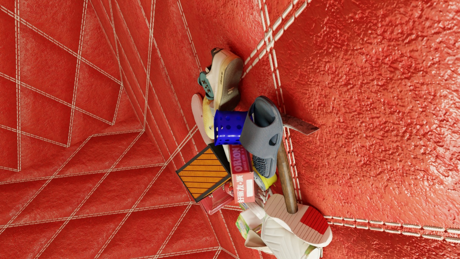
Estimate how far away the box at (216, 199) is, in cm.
139.1
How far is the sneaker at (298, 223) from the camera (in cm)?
93.6
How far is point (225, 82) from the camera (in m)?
0.875
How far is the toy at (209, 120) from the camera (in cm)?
116.5
